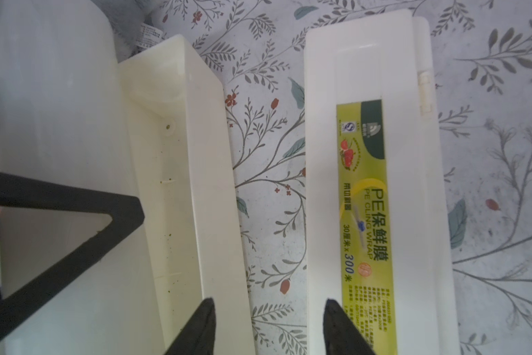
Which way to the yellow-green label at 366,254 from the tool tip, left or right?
right
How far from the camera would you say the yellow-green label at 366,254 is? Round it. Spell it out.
six inches
